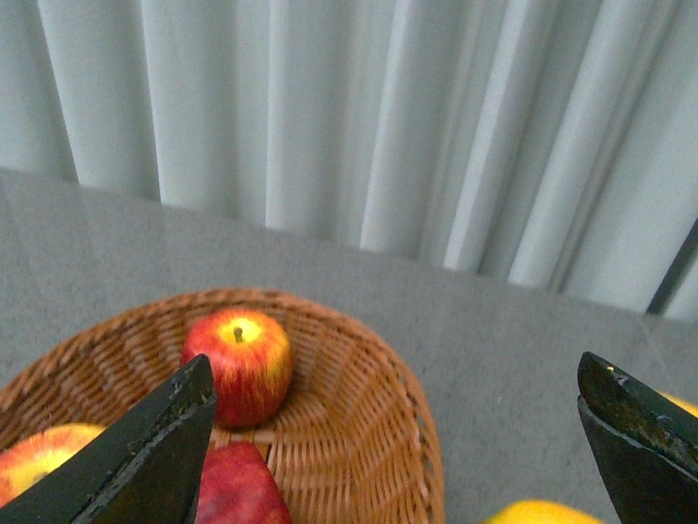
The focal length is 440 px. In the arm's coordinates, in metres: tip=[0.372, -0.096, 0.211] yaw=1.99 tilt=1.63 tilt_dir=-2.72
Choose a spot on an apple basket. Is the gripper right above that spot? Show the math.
Apple basket: at (349, 425)
Where the gripper would land: below the image
Error right in the image ≈ 0.016 m
Error up in the image ≈ 0.132 m
Image right, in the arm's axes = (cos(yaw), sin(yaw)) = (cos(1.99), sin(1.99)) = (-0.407, 0.913)
Image up, in the arm's axes = (-sin(yaw), cos(yaw)) = (-0.913, -0.407)
Move = error right × image right + error up × image up = 0.016 × (-0.407, 0.913) + 0.132 × (-0.913, -0.407) = (-0.127, -0.039) m
New position = tip + move = (0.372, -0.096) + (-0.127, -0.039) = (0.245, -0.135) m
Distance to move = √((-0.127)² + (-0.039)²) = 0.133 m
Lined up (within 0.02 m)? 0.133 ≥ 0.02, so no
